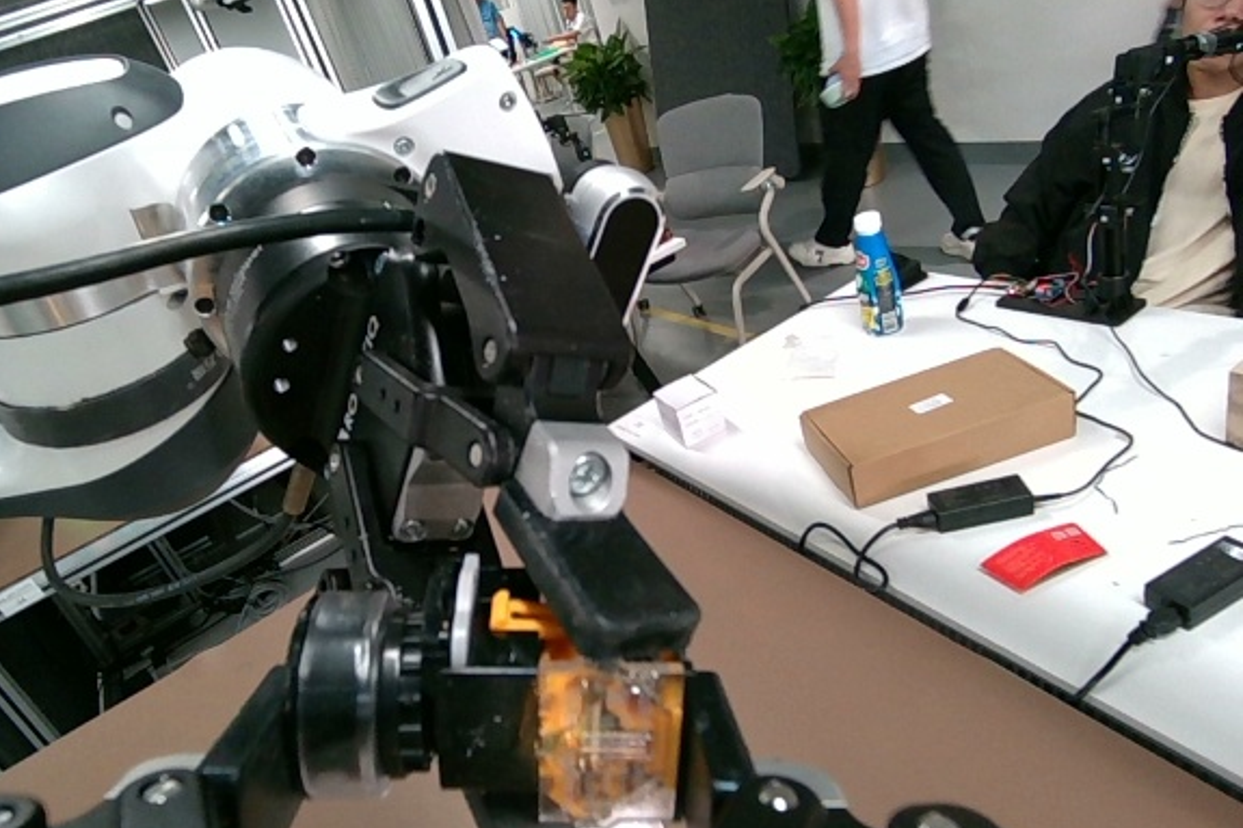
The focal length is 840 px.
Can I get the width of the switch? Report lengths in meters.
0.023 m.
